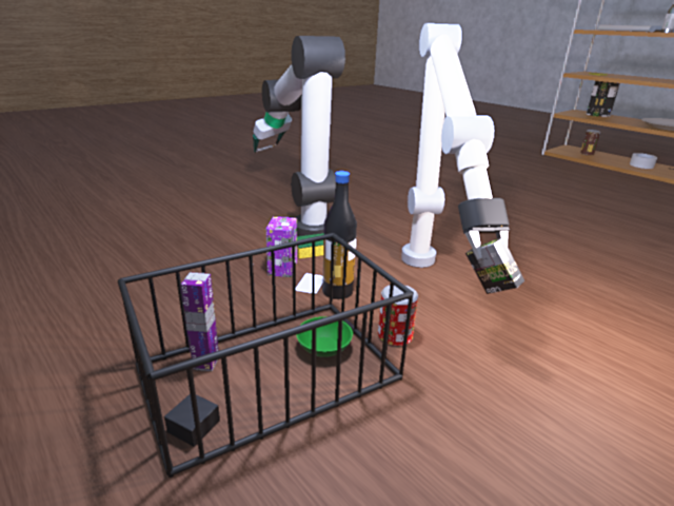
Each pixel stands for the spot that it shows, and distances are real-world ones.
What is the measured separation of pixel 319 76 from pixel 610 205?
127.2 centimetres

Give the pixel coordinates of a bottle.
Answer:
(347, 230)

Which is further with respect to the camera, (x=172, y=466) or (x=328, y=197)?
(x=328, y=197)

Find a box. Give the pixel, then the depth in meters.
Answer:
(183, 420), 0.700 meters

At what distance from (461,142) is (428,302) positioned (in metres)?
0.408

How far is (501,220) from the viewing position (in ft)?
2.701

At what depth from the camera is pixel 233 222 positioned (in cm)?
147.4

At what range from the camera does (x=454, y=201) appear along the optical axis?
5.650ft

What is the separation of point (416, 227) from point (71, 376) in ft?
2.803

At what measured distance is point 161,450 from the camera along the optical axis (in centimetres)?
67.7

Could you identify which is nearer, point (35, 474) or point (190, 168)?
point (35, 474)

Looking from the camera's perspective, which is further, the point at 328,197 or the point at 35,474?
the point at 328,197

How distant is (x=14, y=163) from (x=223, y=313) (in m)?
1.576

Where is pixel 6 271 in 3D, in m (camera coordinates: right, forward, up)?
(-0.843, 1.152, -0.047)

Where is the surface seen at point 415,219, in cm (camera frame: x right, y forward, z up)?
(21.1, 121.1, 8.9)

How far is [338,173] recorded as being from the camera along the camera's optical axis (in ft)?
3.224

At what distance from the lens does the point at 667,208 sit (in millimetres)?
1739

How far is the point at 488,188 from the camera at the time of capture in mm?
835

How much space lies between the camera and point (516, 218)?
1.590m
